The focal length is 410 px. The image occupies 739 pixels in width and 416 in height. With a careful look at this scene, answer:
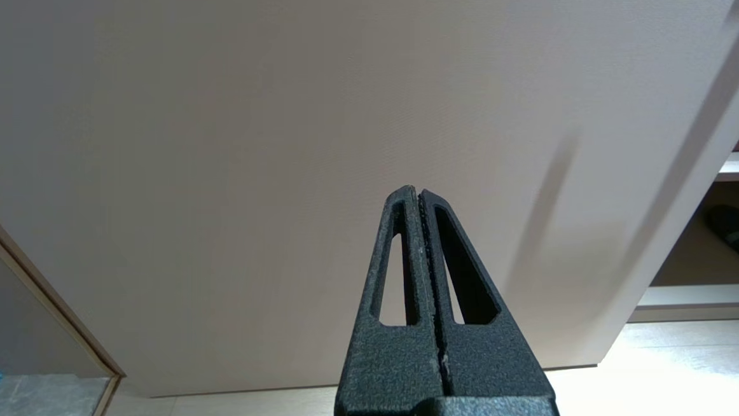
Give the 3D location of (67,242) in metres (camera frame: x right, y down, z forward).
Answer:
(-0.396, 0.046, 0.546)

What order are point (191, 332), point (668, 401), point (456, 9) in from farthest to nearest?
1. point (668, 401)
2. point (191, 332)
3. point (456, 9)

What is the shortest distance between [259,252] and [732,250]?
1.100 metres

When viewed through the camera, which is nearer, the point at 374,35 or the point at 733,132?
the point at 374,35

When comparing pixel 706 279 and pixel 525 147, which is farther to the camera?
pixel 706 279

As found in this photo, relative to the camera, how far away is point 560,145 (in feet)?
1.603

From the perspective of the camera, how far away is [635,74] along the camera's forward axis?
1.435ft

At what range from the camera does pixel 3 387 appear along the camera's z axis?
2.790ft

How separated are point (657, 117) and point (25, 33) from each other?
2.162 ft

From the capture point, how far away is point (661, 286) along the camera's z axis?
2.983 feet

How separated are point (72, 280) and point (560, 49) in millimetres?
692

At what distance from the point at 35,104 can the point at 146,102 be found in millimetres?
111

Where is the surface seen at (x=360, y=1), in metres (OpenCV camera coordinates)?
(-0.008, -0.189, 0.382)

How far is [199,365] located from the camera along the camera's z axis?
742 mm

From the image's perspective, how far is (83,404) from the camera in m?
0.804

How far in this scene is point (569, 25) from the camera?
0.403m

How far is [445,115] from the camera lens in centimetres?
45.7

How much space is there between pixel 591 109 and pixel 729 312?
0.770 m

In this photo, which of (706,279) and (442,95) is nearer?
(442,95)

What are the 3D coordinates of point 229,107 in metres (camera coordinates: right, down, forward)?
(-0.147, -0.105, 0.440)

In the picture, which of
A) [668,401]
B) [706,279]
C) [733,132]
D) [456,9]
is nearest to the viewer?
[456,9]

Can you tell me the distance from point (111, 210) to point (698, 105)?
2.331 ft

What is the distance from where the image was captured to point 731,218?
100.9cm
